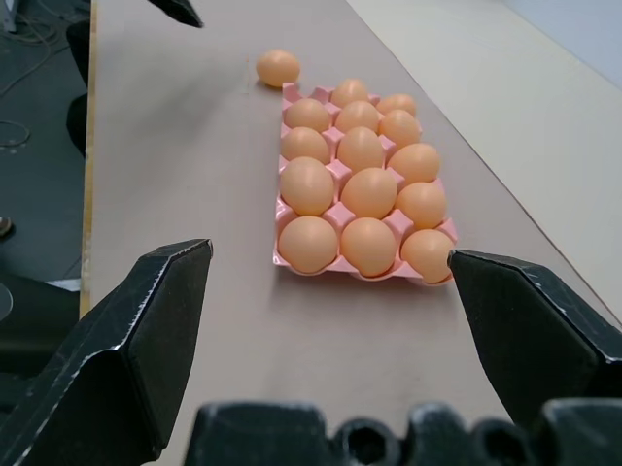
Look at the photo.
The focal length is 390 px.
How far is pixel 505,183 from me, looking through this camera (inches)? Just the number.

15.4

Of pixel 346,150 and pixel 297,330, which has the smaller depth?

pixel 297,330

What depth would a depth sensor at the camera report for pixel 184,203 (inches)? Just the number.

12.0

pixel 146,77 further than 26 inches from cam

no

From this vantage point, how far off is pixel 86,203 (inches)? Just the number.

11.4

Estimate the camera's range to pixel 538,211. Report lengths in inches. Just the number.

14.5

